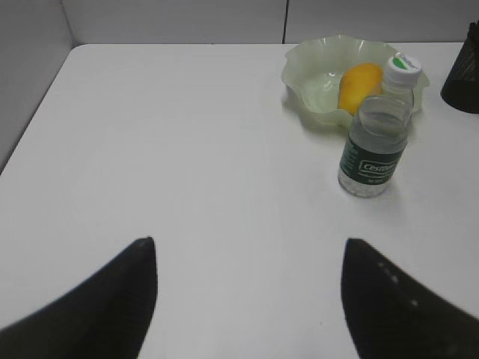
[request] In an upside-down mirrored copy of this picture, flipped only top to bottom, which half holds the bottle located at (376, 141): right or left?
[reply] right
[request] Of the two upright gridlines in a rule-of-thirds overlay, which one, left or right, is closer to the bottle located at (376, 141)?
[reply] right
